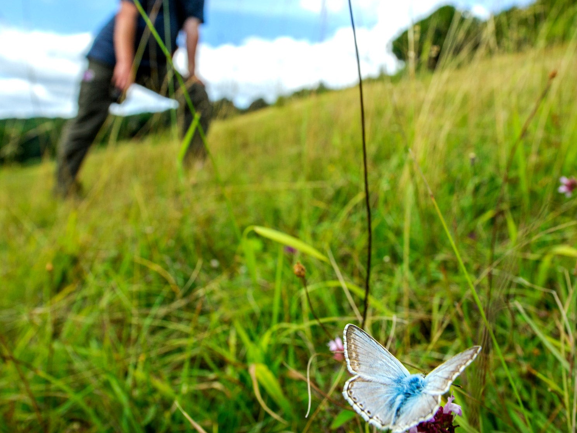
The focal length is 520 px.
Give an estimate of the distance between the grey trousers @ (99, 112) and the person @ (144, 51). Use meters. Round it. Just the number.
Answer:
0.4
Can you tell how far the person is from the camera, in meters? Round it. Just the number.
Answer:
3.0
